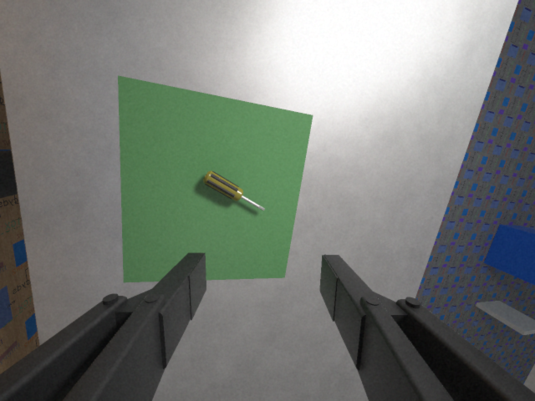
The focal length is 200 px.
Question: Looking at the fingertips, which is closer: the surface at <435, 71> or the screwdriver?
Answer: The screwdriver

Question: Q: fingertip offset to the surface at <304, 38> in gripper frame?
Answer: 5.4 centimeters to the right, 23.0 centimeters up and 19.1 centimeters forward

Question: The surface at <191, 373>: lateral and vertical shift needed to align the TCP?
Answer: 13.1 centimeters to the left and 30.4 centimeters down

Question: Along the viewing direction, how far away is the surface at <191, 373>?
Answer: Around 36.6 centimeters

